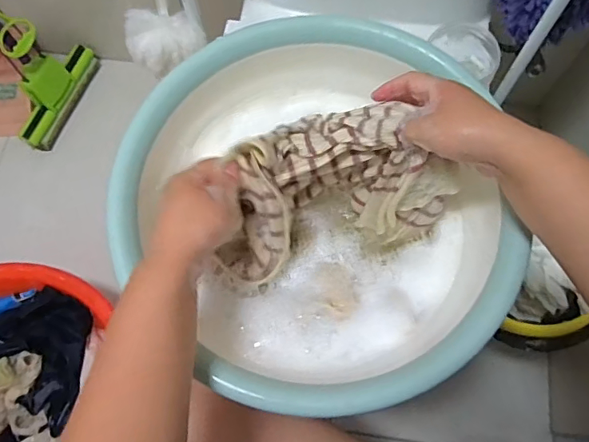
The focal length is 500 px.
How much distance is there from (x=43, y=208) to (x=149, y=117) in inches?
33.06

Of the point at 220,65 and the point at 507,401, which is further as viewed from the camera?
the point at 507,401

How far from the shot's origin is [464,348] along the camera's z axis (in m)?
0.40

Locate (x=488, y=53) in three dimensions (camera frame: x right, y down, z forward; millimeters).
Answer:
(226, -195, 577)

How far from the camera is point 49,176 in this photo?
117.9cm

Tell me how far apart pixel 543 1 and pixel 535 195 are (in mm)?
359

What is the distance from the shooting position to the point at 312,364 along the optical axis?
48.2 cm

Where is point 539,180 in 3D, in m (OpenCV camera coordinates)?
(0.178, -0.030, 0.361)

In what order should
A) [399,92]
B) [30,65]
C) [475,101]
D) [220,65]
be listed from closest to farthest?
1. [475,101]
2. [399,92]
3. [220,65]
4. [30,65]

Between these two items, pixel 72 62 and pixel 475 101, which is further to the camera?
pixel 72 62

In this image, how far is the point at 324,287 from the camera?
0.51m

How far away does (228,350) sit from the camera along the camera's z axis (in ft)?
1.57

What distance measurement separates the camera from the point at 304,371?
0.48 metres

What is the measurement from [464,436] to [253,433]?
2.047ft

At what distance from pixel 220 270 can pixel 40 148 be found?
32.66 inches

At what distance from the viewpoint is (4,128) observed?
3.978 ft

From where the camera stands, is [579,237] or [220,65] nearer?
[579,237]

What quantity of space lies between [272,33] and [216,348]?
32.0cm

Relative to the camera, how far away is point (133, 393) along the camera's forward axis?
12.15 inches

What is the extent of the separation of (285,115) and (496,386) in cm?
71.5

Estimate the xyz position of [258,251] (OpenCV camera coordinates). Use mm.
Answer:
(-36, 30, 491)

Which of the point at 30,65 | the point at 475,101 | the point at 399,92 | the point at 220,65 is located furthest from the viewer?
the point at 30,65

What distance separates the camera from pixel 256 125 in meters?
0.59
